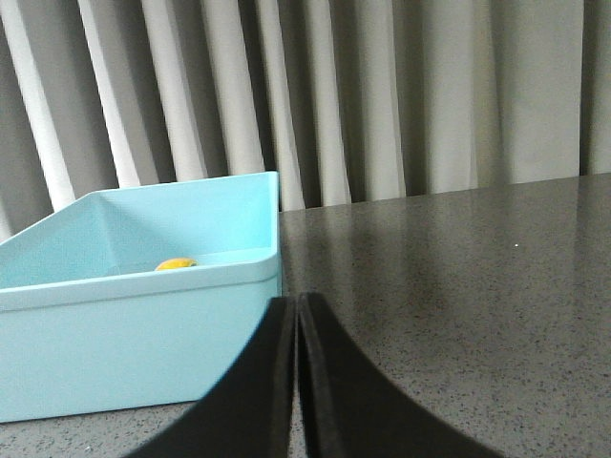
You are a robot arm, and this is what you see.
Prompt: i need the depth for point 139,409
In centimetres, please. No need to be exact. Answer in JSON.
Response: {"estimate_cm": 33}

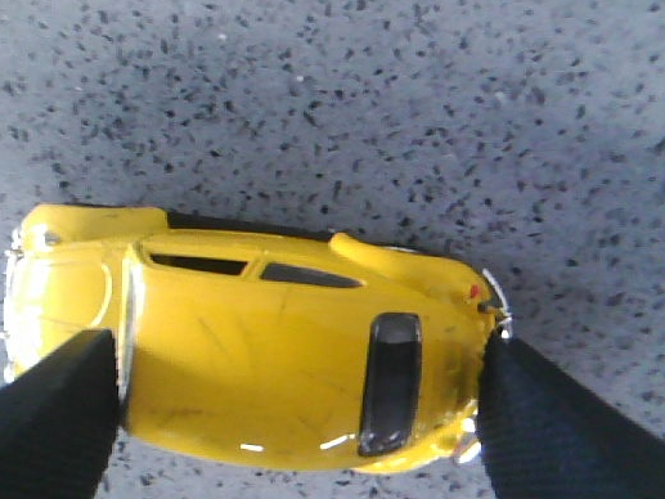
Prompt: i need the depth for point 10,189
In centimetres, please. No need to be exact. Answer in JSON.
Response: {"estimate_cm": 15}

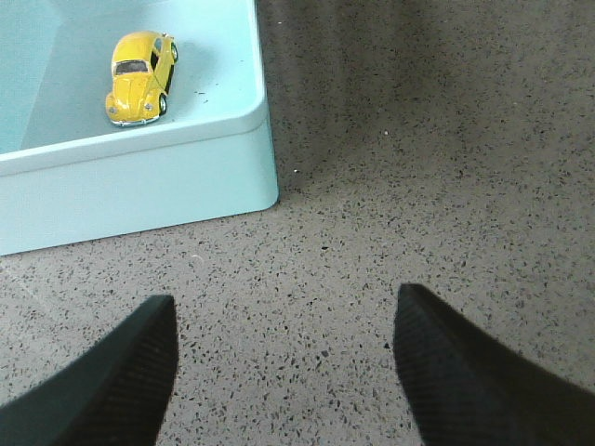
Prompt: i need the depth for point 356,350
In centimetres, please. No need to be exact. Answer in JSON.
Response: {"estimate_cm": 26}

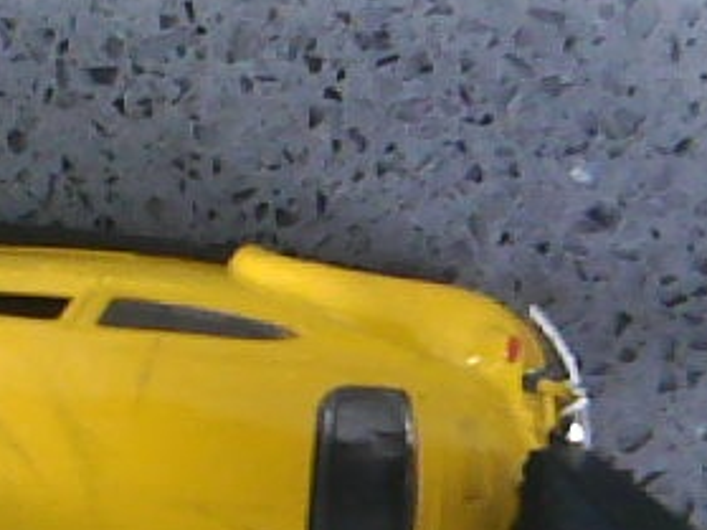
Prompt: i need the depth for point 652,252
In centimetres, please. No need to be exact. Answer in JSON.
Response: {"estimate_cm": 14}

